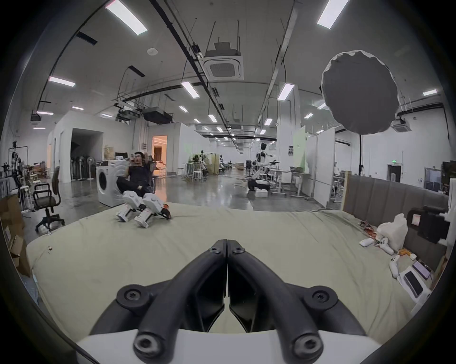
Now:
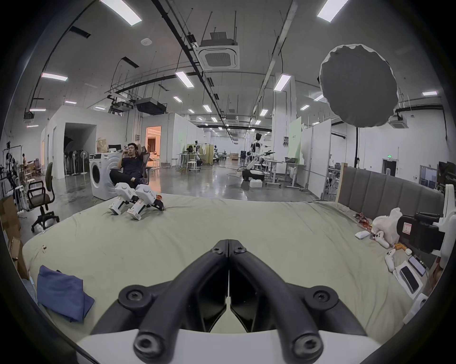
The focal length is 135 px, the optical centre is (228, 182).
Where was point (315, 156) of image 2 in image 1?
[319, 164]
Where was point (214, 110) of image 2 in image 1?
[220, 120]
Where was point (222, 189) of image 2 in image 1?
[228, 199]
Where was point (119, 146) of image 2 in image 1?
[126, 154]
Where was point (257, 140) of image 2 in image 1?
[262, 150]
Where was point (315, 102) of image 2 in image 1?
[318, 110]
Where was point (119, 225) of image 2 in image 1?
[127, 232]
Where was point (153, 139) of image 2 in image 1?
[159, 148]
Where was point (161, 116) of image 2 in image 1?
[167, 125]
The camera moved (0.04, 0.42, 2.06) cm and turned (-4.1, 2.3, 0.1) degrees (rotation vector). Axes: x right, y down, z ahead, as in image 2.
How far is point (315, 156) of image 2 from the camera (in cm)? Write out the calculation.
In image 1: (319, 164)
Lens distortion: too large to triangulate
Depth by eye ≈ 285.2 cm
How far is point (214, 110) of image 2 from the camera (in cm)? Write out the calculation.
In image 1: (220, 120)
Lens distortion: too large to triangulate
Depth by eye ≈ 714.0 cm
